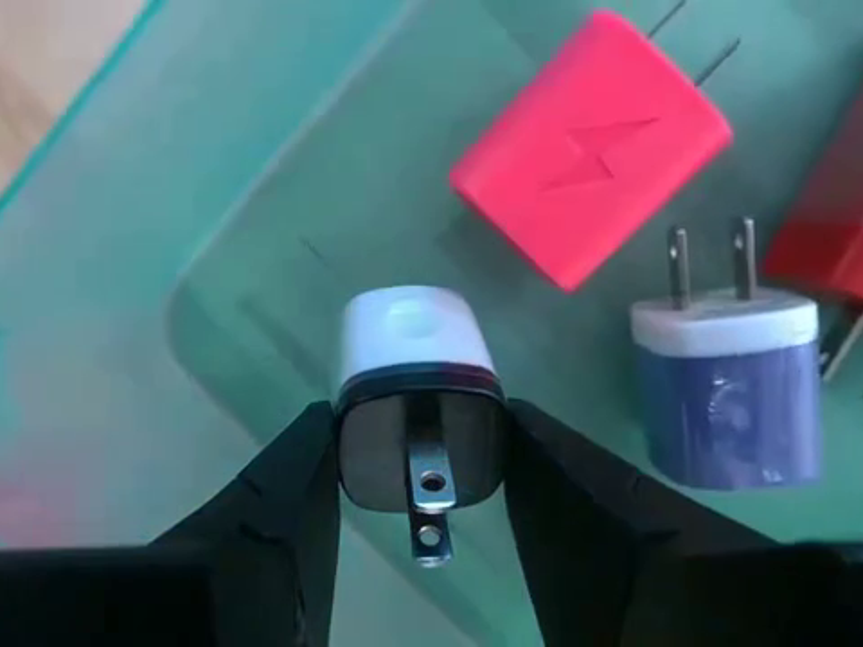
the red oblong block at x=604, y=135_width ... 37 millimetres
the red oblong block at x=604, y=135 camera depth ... 95 millimetres
